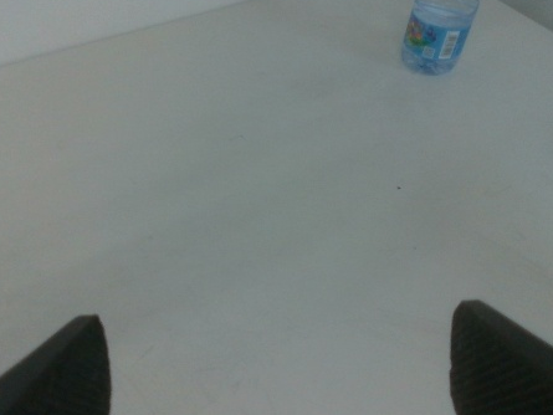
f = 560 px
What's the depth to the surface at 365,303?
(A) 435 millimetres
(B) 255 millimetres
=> (A)
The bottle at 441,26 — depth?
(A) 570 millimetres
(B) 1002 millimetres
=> (A)
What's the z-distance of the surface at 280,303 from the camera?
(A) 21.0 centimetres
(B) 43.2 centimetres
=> (B)
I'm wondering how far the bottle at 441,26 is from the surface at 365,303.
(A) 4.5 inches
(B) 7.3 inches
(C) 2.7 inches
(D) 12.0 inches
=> (D)
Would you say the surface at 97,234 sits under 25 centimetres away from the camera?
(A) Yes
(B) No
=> (B)
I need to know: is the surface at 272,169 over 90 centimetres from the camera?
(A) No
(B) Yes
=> (A)
